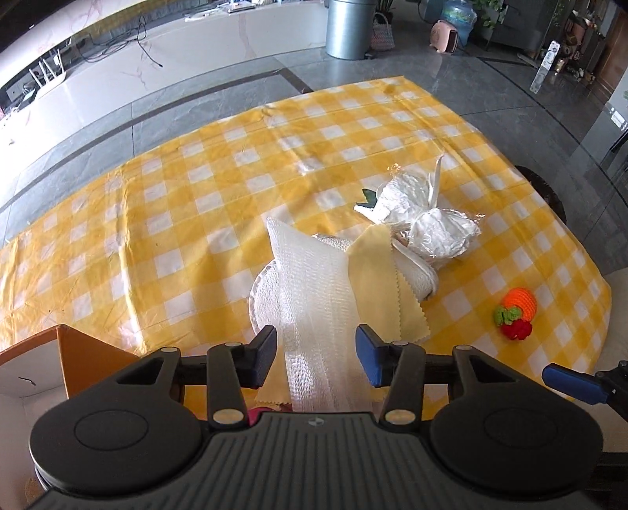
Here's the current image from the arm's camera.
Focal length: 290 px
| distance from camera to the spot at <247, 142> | 14 in |
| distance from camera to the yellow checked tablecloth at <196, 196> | 13 in |
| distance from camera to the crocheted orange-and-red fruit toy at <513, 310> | 9 in |
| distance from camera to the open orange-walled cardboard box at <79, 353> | 6 in |
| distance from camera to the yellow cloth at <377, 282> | 9 in |
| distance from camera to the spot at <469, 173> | 14 in |
